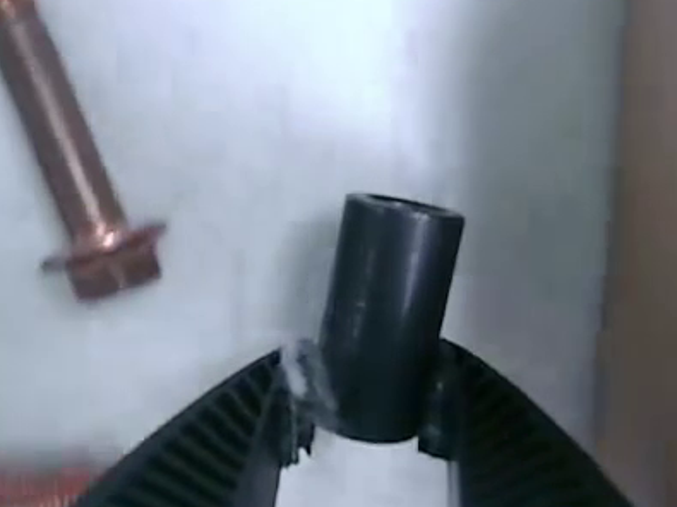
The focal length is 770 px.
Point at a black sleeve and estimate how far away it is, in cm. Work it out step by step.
Location: (389, 304)
Endpoints: (359, 439), (407, 200)
Span in the image = sqrt((407 - 359)^2 + (439 - 200)^2) = 244 px
Actual span: about 3.7 cm
Depth = focal length * actual span / span in the image = 770 * 3.7 / 244 = 11.7 cm
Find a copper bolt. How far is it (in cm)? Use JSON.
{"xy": [40, 77], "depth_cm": 12.2}
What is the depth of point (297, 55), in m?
0.13
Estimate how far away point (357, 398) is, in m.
0.12
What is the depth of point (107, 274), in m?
0.12
